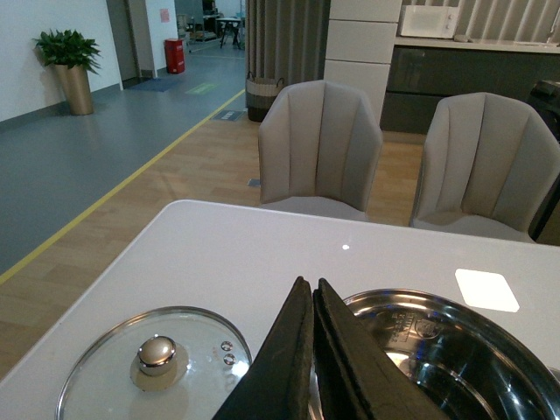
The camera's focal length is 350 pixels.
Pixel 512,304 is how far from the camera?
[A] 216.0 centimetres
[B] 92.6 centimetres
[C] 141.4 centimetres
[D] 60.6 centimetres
D

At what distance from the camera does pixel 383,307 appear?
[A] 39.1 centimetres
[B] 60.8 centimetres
A

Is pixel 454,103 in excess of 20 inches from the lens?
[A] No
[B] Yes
B

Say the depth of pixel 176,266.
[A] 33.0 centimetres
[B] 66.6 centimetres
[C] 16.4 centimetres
B

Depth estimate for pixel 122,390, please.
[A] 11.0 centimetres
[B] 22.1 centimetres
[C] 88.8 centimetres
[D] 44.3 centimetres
D

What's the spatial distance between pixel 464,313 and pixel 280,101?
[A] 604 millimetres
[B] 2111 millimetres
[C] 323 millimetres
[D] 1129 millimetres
D

